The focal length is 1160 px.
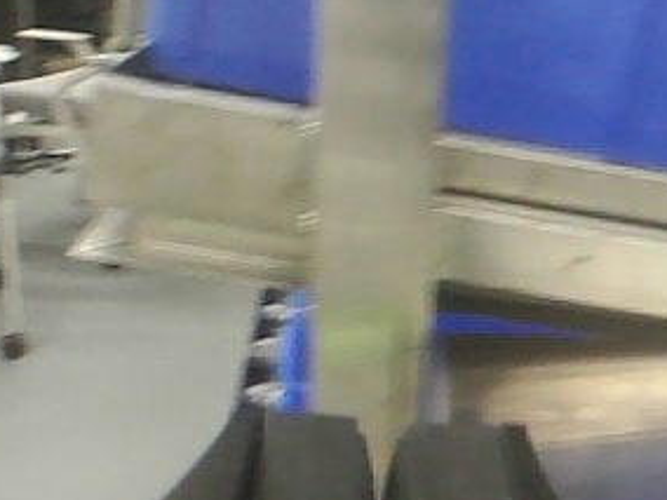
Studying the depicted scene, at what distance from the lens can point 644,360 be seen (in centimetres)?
60.2

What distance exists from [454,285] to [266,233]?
109 millimetres

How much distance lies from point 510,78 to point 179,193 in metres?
0.232

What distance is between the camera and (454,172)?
63.1 cm

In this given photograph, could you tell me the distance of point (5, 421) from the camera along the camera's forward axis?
7.502 feet

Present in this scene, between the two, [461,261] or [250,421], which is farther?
[461,261]

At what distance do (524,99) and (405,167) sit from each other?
18.3cm

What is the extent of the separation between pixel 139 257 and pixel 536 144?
0.263 m

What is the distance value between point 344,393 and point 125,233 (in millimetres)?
167

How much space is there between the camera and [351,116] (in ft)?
1.901

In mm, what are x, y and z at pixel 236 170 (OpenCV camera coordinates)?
(-54, -44, 638)

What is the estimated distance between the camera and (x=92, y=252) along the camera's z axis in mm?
685

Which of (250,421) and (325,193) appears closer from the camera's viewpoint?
(250,421)

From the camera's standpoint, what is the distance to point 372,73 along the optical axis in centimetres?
57.2

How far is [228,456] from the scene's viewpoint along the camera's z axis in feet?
0.354

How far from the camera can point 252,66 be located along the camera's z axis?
729 mm

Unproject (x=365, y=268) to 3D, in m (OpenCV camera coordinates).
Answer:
(0.017, 0.010, 0.603)

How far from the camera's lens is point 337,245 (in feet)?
1.967

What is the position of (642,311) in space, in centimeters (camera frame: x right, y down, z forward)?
(16.6, 3.3, 62.1)
